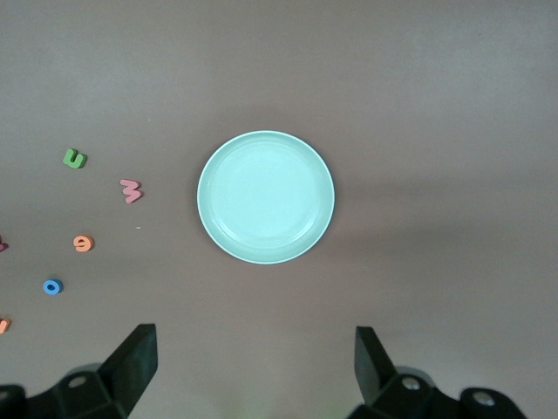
[request] How far does the surface at (327, 129) lie from the point of view of this shot, in cm? No need to be exact. Digits only.
[reply] 49
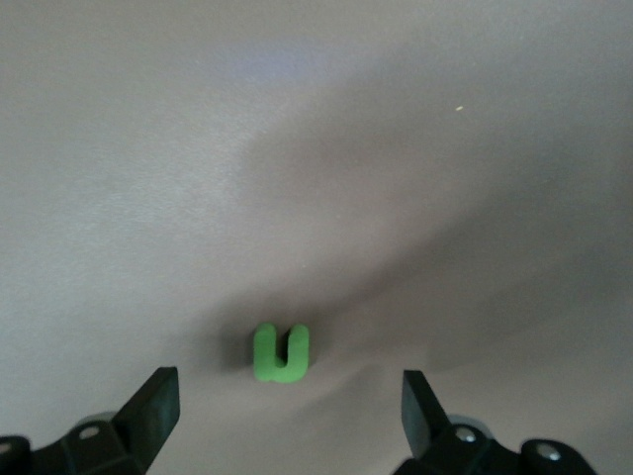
[request] How far does the surface at (305, 134) lie from the point of view of this shot, in cm? No need to be exact. Digits only.
[reply] 15
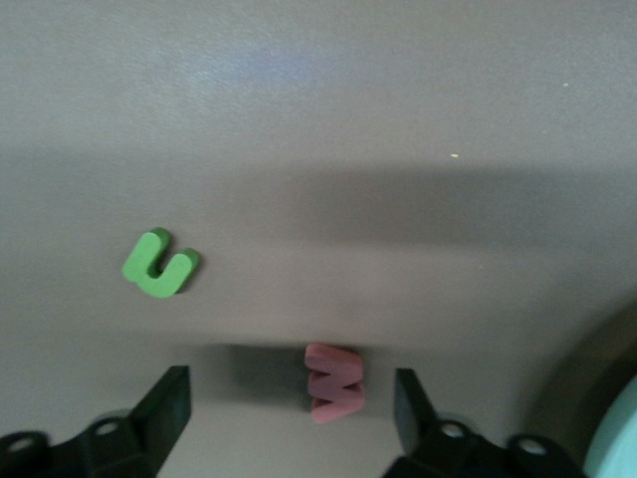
[request] How far does the surface at (437, 432) lie from the point of view of this shot, in cm? No need to be exact. Digits only.
[reply] 11
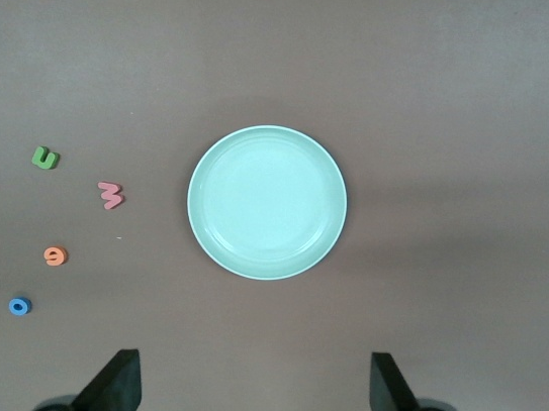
[request] How far does the surface at (535, 144) lie from the point of view of this shot, in cm? No need to be exact. Digits only.
[reply] 50
